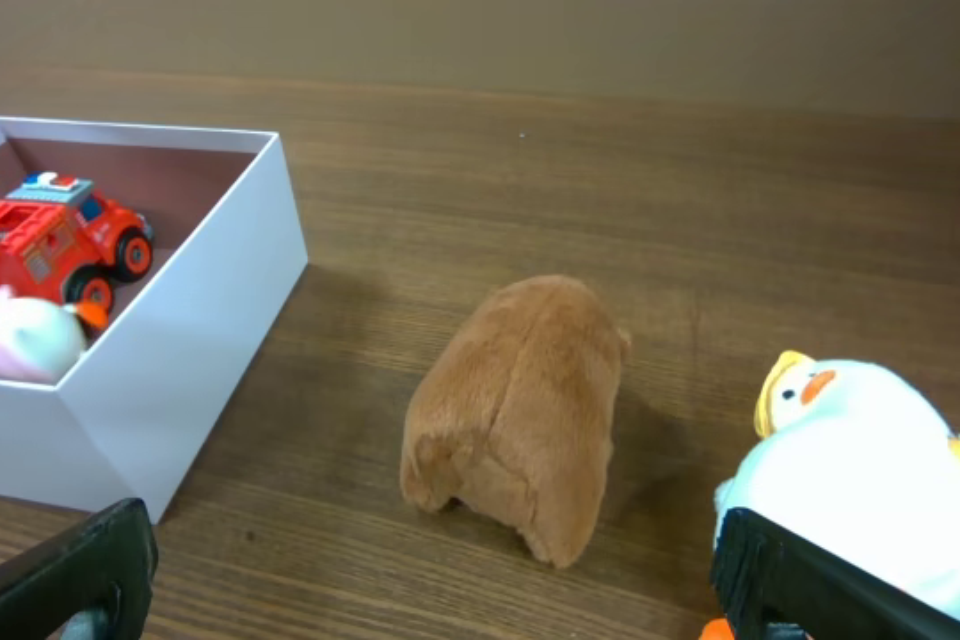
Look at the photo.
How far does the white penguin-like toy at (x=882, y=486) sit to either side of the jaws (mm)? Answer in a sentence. Taken left-right from the claw, the white penguin-like toy at (x=882, y=486) is located 130 millimeters right.
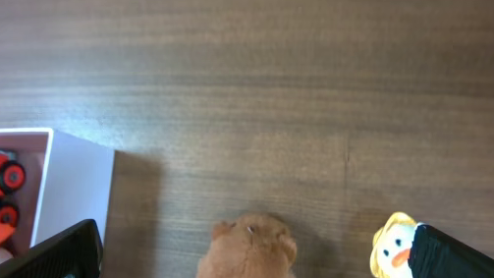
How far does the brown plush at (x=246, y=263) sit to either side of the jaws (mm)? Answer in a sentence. Taken left-right from the claw, the brown plush at (x=246, y=263) is located 11 millimeters left.
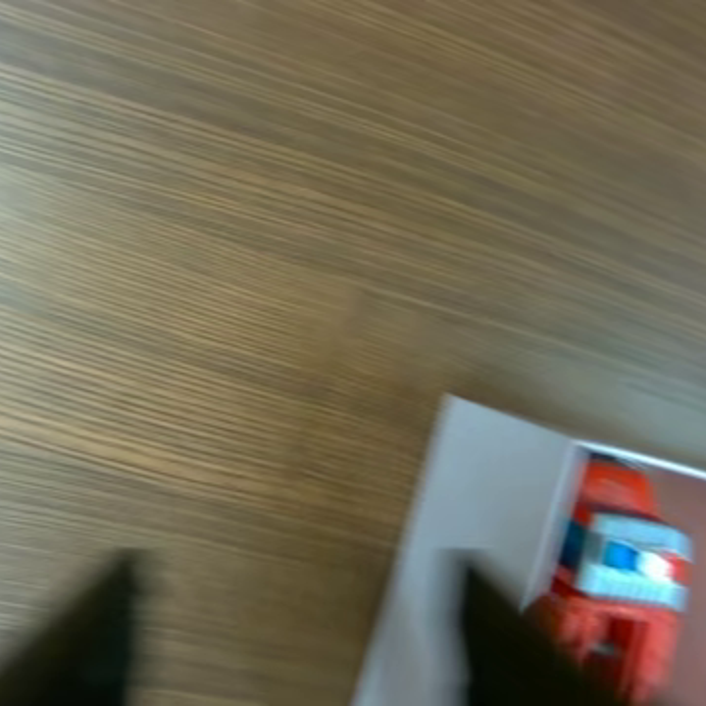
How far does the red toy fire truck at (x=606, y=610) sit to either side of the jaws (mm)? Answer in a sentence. Taken left-right from the claw, the red toy fire truck at (x=606, y=610) is located 107 millimeters right.
